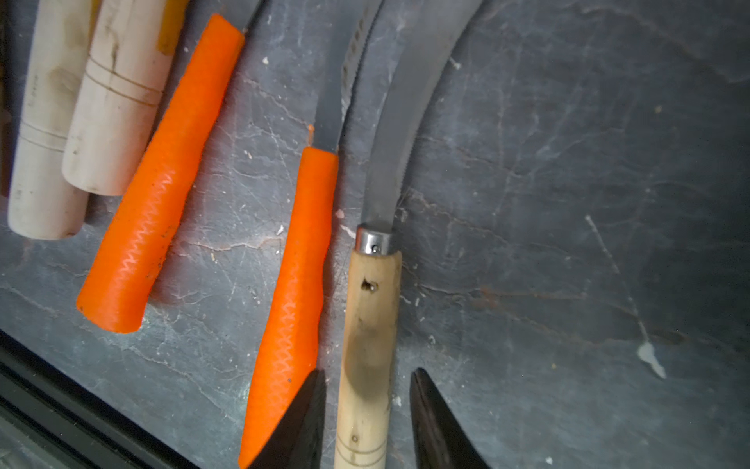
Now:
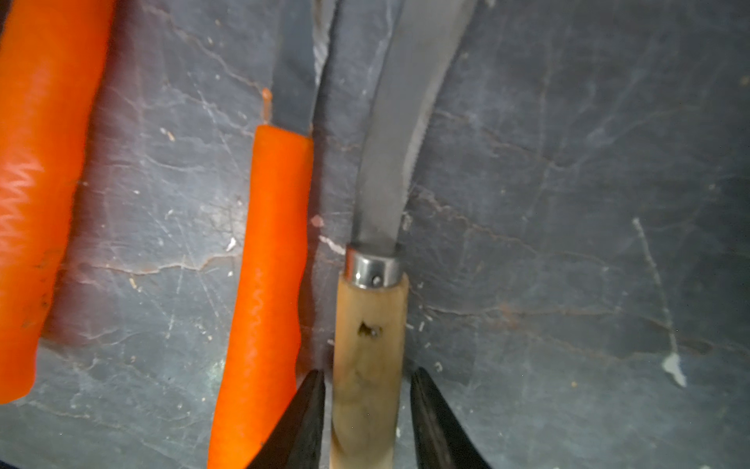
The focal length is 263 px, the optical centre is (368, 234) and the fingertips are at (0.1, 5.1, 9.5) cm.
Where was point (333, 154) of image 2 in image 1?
[352, 166]
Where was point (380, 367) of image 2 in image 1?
[377, 316]
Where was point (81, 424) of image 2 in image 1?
[160, 369]
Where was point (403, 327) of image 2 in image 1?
[396, 289]
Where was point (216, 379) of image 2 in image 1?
[259, 337]
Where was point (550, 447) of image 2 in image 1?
[540, 433]
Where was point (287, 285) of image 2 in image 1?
[315, 255]
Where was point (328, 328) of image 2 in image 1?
[343, 291]
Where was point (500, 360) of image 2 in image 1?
[485, 338]
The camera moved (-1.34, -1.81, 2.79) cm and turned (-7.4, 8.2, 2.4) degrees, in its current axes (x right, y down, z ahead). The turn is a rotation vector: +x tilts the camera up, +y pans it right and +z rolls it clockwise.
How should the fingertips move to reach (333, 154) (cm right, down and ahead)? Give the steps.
In image 1: (352, 166)
Lens distortion: small, but non-square pixels can throw off triangulation
Estimated depth ~ 7.6 cm
Right of the camera = (x - centre x) * depth / focal length = (333 - 368) * 7.6 / 263 = -1.0 cm
Down from the camera = (y - centre y) * depth / focal length = (154 - 234) * 7.6 / 263 = -2.3 cm
Offset = (right, down, depth) - fingertips = (-1.0, -2.3, 7.6) - (0.1, 5.1, 9.5) = (-1.1, -7.4, -1.9) cm
Between the fingers? no
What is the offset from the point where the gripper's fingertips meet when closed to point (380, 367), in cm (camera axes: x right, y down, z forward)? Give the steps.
In image 1: (377, 316)
Lens distortion: small
Without the rotation = (377, 316) rotated by (7.4, -8.2, -2.4) degrees = (342, 281)
Parallax in y = 281 - 367 = -86 px
Pixels from centre = 281 - 234 = 47 px
Depth = (focal length * move down - pixels from centre * move ahead) / parallax = (263 * (-1.81) - 47 * 2.79) / (-86) = (-476.03 - 131.13) / (-86) = -607.16 / (-86) = 7.1 cm
Right of the camera ~ 0.3 cm
Down from the camera ~ 3.3 cm
Offset = (right, down, depth) - fingertips = (0.3, 3.3, 7.1) - (0.1, 5.1, 9.5) = (0.2, -1.8, -2.4) cm
Between the fingers? no
